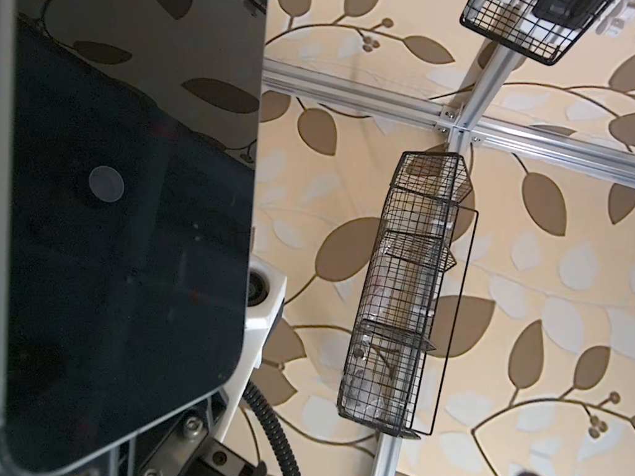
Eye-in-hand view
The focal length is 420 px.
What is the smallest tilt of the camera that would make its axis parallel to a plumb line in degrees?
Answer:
83
